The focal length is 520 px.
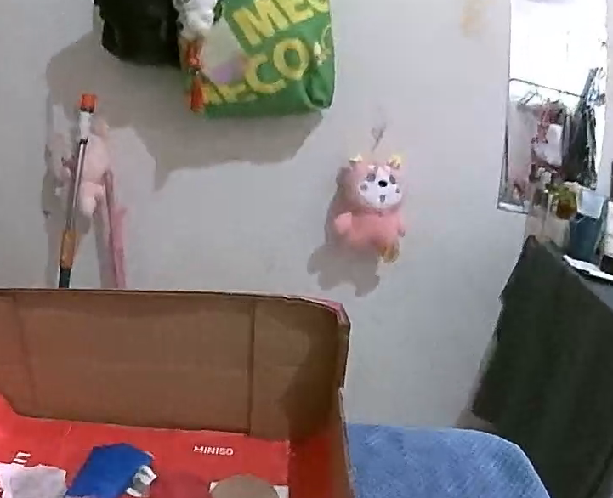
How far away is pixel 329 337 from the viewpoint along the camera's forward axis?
1.384 feet

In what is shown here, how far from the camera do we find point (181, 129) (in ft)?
4.178

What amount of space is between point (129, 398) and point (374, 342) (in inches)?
41.79

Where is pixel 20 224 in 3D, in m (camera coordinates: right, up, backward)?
(-0.811, 0.101, -1.352)

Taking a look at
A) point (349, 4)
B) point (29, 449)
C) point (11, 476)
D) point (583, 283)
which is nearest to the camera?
point (11, 476)

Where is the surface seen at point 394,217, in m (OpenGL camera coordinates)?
(0.213, 0.079, -1.247)

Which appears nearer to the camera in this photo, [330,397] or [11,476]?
[11,476]

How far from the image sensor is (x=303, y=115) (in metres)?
1.260

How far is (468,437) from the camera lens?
0.490 m

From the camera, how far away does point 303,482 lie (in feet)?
1.291

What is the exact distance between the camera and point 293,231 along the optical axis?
1.345m

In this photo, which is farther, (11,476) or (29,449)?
(29,449)

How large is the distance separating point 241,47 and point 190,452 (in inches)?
34.95

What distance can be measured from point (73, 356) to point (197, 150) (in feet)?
3.072

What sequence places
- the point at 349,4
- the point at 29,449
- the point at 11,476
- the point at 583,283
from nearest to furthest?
the point at 11,476 → the point at 29,449 → the point at 583,283 → the point at 349,4

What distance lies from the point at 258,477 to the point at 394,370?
1.104 m

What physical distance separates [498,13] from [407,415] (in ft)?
3.791

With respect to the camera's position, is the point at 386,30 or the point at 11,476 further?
the point at 386,30

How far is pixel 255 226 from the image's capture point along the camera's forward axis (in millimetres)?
1342

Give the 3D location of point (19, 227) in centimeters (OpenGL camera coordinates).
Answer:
(-81.5, 9.4, -135.2)

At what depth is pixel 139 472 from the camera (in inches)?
14.73

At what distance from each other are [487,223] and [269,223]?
572mm

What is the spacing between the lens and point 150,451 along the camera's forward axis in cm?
41.3
